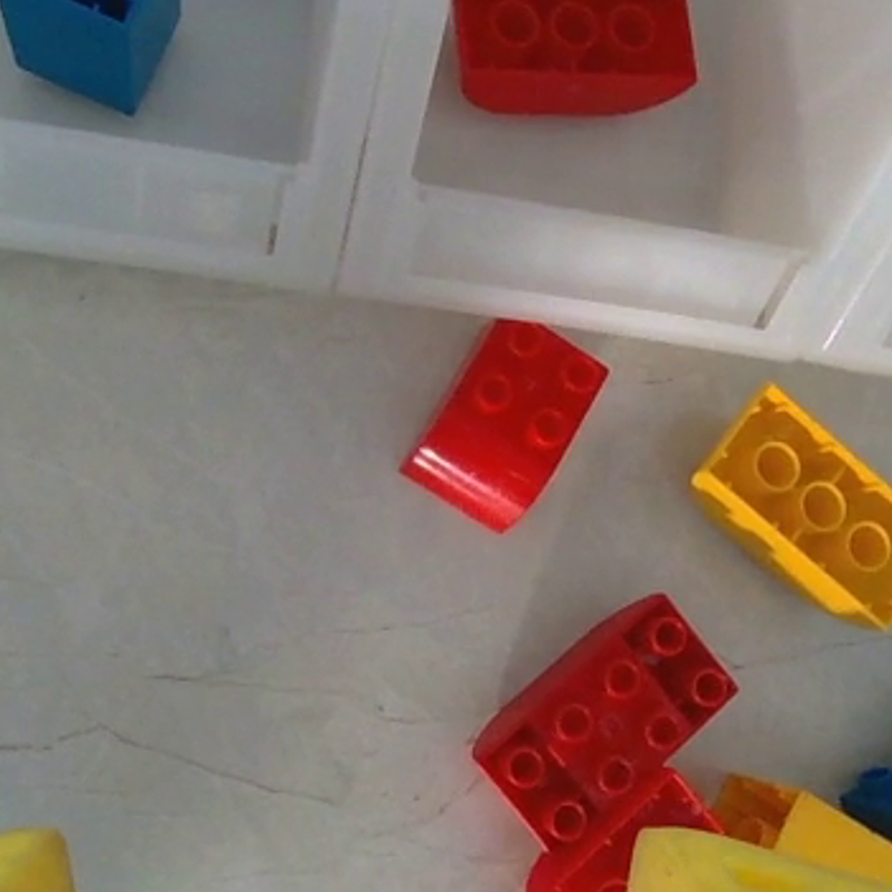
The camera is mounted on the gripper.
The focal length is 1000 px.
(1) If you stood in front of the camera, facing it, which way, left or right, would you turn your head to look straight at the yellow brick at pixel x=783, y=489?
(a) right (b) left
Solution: (b)
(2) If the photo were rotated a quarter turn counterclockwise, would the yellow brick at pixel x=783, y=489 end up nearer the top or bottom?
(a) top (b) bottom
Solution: (a)
